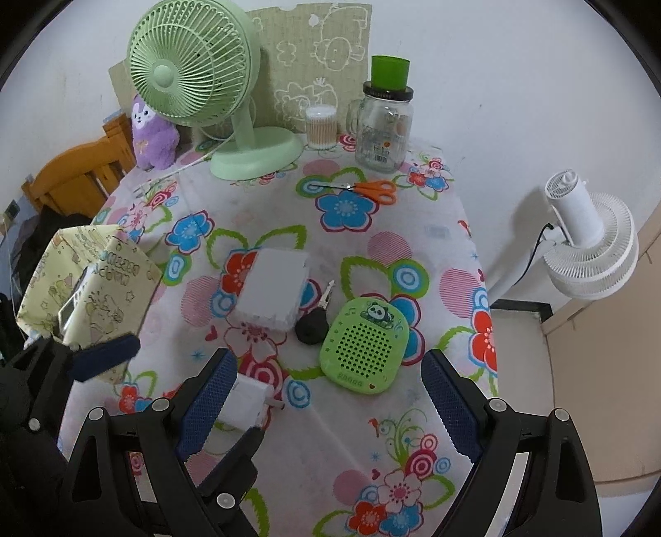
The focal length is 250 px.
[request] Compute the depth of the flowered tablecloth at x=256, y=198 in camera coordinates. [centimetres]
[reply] roughly 34.8 cm
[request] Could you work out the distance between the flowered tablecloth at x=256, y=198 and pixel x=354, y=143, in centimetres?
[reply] roughly 22.8 cm
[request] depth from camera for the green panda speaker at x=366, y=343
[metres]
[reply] roughly 0.227 m
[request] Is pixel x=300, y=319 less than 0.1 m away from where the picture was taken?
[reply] no
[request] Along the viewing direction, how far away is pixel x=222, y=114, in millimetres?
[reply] roughly 267 mm
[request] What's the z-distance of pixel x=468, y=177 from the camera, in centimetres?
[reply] roughly 49.6 cm
